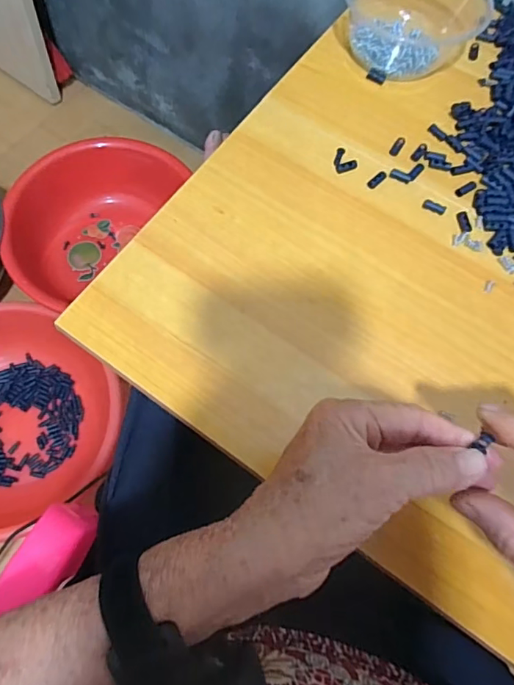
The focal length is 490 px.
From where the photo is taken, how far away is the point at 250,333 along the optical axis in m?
0.382

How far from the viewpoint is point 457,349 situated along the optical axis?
40.7 cm

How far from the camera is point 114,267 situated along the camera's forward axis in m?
0.385

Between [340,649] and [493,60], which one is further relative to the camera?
[493,60]

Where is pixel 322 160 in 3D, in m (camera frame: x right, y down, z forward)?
(0.057, -0.169, 0.455)

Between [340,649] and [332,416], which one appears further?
[340,649]

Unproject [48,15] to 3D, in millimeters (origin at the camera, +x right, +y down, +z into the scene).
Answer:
(-445, -697, 953)

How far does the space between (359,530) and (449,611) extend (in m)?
0.154

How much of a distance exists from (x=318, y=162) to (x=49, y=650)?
410 millimetres

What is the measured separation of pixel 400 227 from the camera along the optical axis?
44.3 centimetres

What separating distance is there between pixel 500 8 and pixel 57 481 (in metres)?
0.870

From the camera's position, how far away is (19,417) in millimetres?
801

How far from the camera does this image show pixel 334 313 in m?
0.399

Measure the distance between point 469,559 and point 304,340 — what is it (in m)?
0.176

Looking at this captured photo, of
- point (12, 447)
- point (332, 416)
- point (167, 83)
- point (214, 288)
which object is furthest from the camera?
point (167, 83)

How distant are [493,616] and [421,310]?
20.8cm

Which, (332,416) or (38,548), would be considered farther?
(38,548)

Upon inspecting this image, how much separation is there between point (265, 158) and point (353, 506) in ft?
1.067

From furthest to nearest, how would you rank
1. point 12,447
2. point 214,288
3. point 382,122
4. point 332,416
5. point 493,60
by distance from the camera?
1. point 12,447
2. point 493,60
3. point 382,122
4. point 214,288
5. point 332,416

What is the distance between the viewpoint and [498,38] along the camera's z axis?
0.545 meters

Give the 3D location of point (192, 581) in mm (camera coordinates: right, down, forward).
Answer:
(-31, 107, 228)

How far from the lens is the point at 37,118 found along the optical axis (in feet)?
3.378

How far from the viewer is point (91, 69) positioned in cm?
103.1
